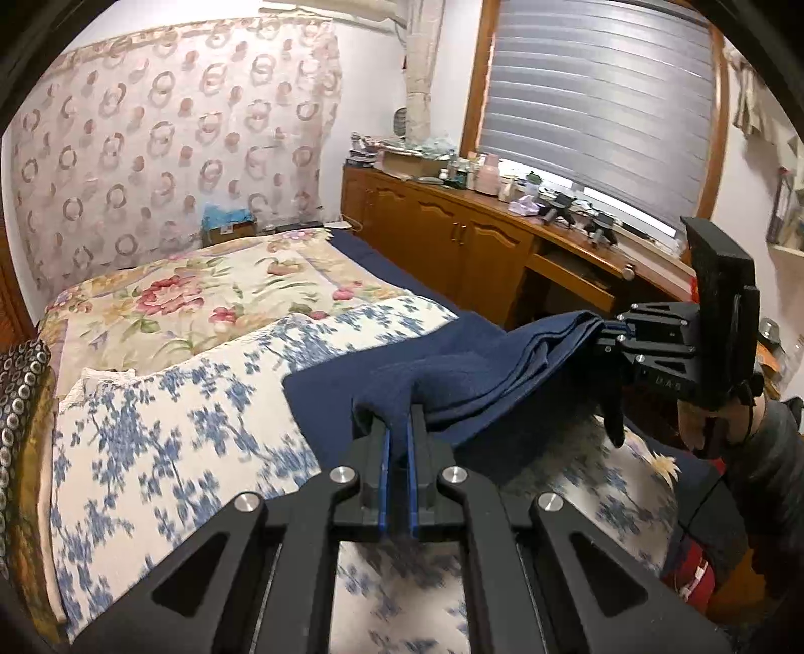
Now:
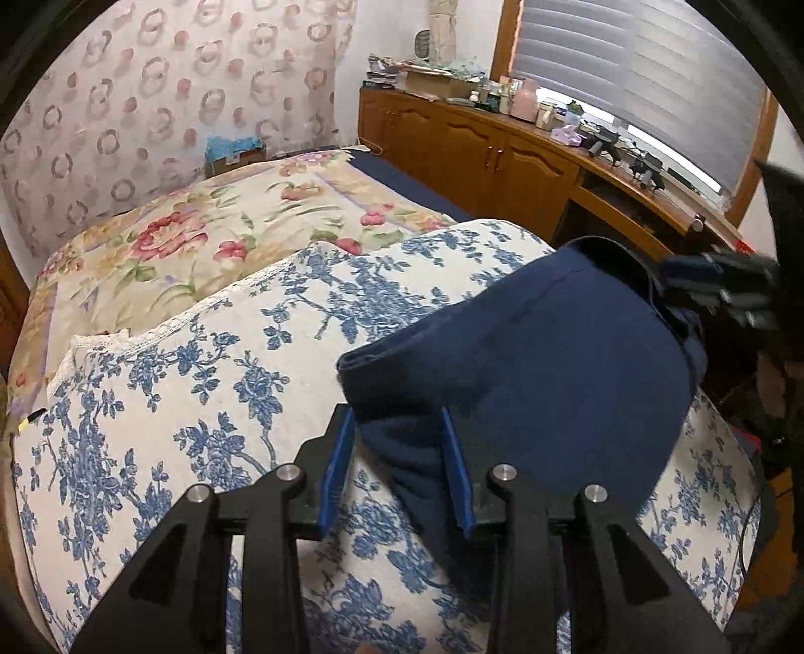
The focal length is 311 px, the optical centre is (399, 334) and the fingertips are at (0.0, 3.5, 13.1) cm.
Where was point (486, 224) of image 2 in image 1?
[401, 300]
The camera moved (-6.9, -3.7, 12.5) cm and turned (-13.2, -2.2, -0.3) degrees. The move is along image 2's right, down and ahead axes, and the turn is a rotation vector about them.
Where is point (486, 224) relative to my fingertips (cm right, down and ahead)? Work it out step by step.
In image 1: (401, 300)
Lens distortion: too large to triangulate
Depth by eye ≈ 30.1 cm
Right of the camera ≈ 9.0 cm
Down from the camera ≈ -11.5 cm
Offset = (right, down, depth) − fingertips = (9.0, -11.5, 30.1) − (0.0, 3.5, 13.1) = (9.0, -15.0, 17.0) cm
Would the fingertips close on that exact spot? no
